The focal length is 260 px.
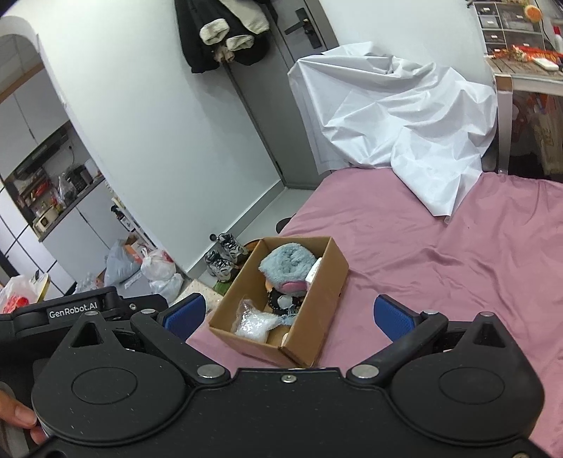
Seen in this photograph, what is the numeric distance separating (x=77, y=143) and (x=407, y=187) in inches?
115.60

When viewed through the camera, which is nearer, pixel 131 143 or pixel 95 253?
pixel 131 143

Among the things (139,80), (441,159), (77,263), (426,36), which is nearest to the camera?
(441,159)

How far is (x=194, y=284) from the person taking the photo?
4.550ft

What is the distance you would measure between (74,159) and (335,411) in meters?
3.01

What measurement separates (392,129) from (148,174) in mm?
1164

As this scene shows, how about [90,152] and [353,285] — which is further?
[90,152]

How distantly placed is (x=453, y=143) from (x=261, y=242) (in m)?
0.56

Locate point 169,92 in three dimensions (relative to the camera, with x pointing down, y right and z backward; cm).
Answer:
(-76.1, -64.6, -117.1)

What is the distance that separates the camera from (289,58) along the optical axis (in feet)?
3.58

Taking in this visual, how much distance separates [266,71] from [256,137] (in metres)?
0.48

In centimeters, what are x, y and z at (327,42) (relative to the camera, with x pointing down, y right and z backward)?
(-83.0, 16.7, -91.7)

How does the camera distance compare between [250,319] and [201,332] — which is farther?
[201,332]

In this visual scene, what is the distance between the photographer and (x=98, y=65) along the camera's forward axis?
2.795 ft

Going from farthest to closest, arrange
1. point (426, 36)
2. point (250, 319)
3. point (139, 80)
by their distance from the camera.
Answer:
1. point (139, 80)
2. point (426, 36)
3. point (250, 319)

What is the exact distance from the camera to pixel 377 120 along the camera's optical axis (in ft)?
2.33

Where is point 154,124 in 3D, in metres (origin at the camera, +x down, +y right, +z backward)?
(-0.568, -0.706, -1.172)

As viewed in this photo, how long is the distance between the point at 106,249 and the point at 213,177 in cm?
144.8

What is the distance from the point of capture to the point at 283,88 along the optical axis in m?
1.26

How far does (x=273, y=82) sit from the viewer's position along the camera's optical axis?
49.69 inches

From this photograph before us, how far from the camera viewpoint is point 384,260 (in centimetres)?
44.2

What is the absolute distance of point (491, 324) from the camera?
67 mm

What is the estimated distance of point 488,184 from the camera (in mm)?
430
